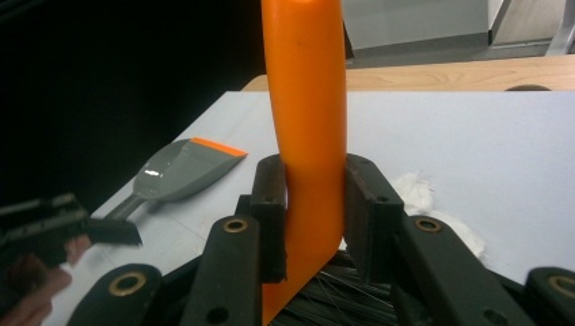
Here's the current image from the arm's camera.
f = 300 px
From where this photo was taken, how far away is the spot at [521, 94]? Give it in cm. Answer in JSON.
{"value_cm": 30.6}
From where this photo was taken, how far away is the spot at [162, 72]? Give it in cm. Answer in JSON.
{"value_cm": 96.8}
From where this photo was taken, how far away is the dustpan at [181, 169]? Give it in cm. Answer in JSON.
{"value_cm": 51.2}
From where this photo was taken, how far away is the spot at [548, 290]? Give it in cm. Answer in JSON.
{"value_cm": 5.4}
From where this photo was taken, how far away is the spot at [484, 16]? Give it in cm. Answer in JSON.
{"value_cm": 140.8}
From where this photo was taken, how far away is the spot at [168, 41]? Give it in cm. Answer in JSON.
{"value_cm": 97.4}
